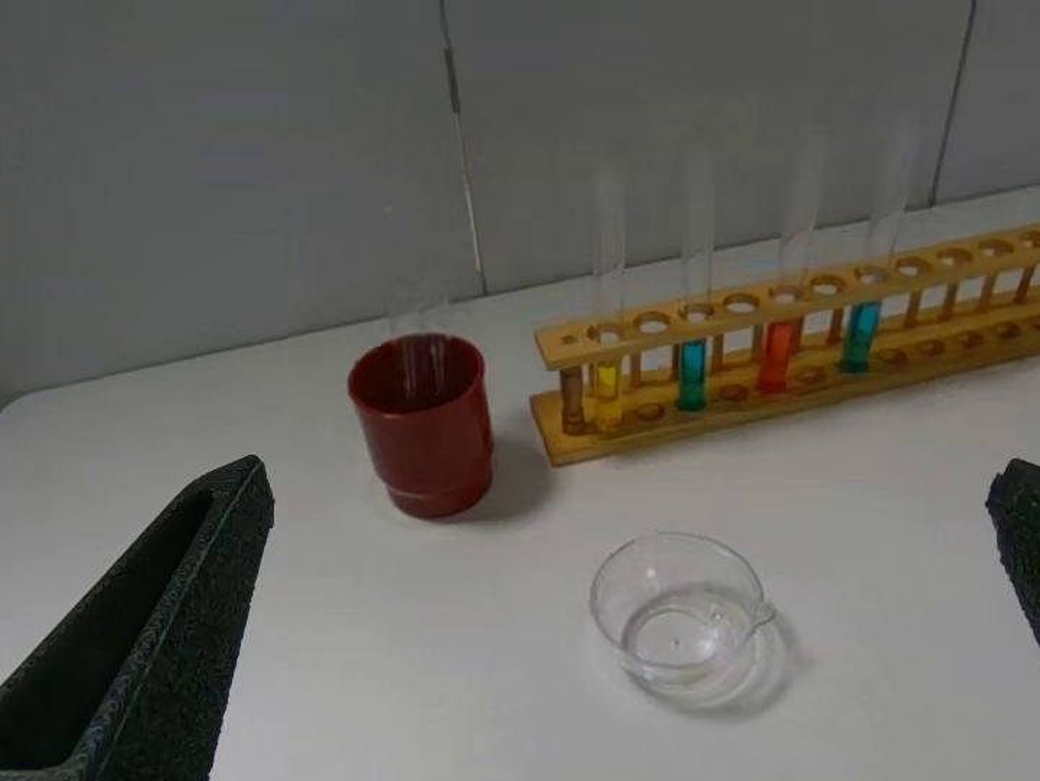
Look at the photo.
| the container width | 89 mm |
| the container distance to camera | 509 mm |
